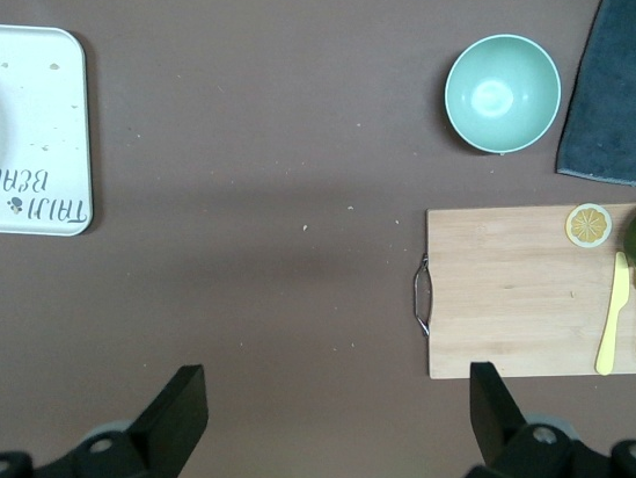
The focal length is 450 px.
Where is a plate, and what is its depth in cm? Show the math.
Location: (43, 152)
Edges: (44, 28), (44, 233)
Apparent size = 233 - 28 = 205 px
Real size ≈ 26.5 cm
Depth = focal length * real size / apparent size = 450 * 26.5 / 205 = 58.2 cm
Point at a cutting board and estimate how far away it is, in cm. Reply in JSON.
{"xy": [521, 297], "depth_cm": 59.1}
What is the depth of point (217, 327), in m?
0.619
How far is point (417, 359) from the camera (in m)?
0.620
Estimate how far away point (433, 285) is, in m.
0.591
